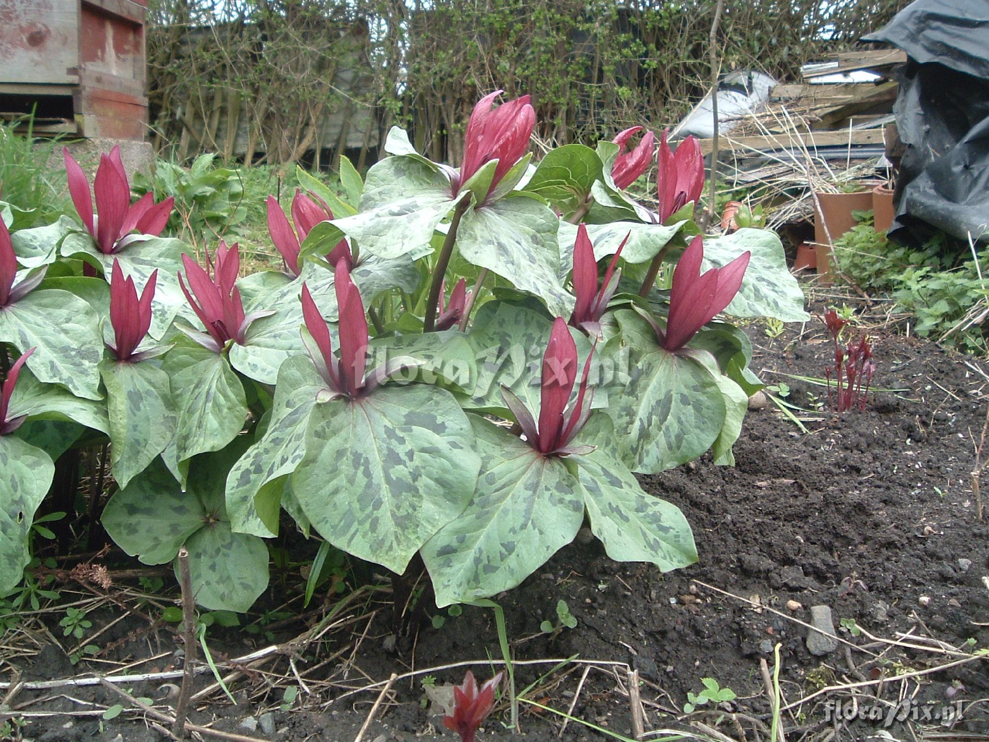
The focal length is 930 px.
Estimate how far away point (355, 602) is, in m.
0.748
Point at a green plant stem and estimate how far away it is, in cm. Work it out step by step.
Pixel: (442, 266)
Edge pixels: (423, 331), (462, 199)
Size in the image = √((462 − 423)² + (331 − 199)²) = 138 px
Actual size ≈ 9.3 cm
Distance from the camera = focal length × actual size ÷ size in the image = 930 × 9.3 ÷ 138 = 62.7 cm
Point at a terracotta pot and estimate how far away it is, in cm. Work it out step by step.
Pixel: (834, 222)
Edge pixels: (817, 271), (847, 193)
Size in the image = √((847 − 817)² + (271 − 193)²) = 84 px
Actual size ≈ 17.4 cm
Distance from the camera = focal length × actual size ÷ size in the image = 930 × 17.4 ÷ 84 = 192.6 cm
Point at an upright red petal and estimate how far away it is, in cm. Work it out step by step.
Pixel: (350, 330)
Edge pixels: (344, 260), (356, 395)
Size in the image = √((356 − 344)² + (395 − 260)²) = 136 px
Actual size ≈ 8.0 cm
Distance from the camera = focal length × actual size ÷ size in the image = 930 × 8.0 ÷ 136 = 54.7 cm
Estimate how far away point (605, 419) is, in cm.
59.9
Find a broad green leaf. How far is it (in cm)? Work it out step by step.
Pixel: (386, 470)
Edge pixels: (317, 529), (460, 408)
Size in the image = √((460 − 317)² + (529 − 408)²) = 187 px
Actual size ≈ 10.8 cm
Distance from the camera = focal length × actual size ÷ size in the image = 930 × 10.8 ÷ 187 = 53.7 cm
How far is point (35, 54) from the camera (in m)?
1.927
